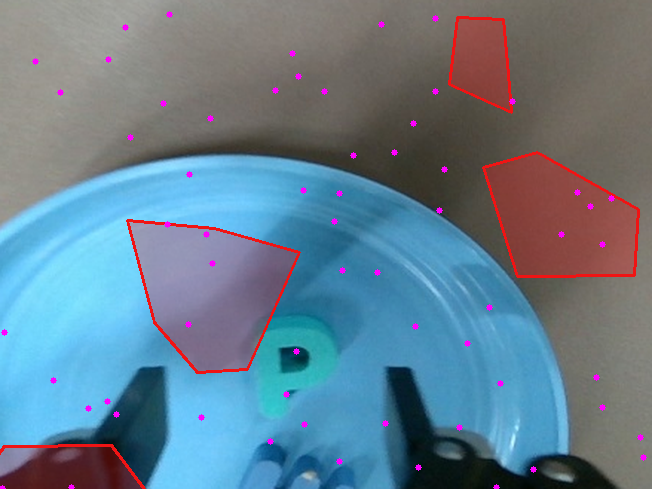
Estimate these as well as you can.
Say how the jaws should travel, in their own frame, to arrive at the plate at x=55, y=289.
Should be 6.3 cm to the left, 2.9 cm up and 0.4 cm forward.
